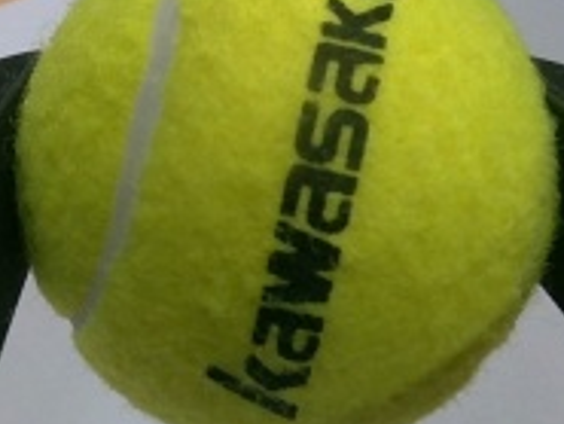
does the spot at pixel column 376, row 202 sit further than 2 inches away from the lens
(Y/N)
Y
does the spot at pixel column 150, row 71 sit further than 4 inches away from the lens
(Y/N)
N
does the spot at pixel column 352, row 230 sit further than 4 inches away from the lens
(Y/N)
N
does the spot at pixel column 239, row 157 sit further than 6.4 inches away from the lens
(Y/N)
N
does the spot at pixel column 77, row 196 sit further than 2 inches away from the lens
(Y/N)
Y
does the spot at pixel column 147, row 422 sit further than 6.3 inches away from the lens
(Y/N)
Y
